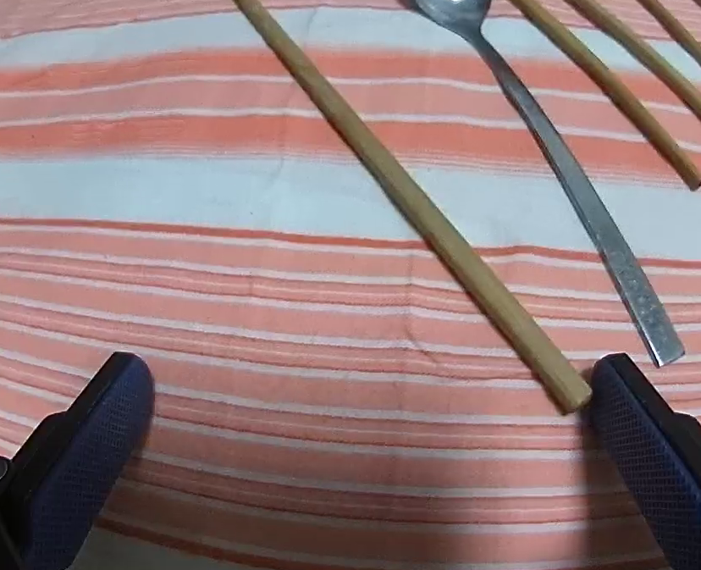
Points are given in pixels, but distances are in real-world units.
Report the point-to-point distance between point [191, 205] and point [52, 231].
4.8 centimeters
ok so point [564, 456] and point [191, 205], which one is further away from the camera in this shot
point [191, 205]
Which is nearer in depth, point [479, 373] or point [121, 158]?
point [479, 373]
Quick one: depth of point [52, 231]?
14.3 centimeters
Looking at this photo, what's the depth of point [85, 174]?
15.3 centimeters
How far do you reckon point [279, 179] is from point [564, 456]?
10.4 centimeters
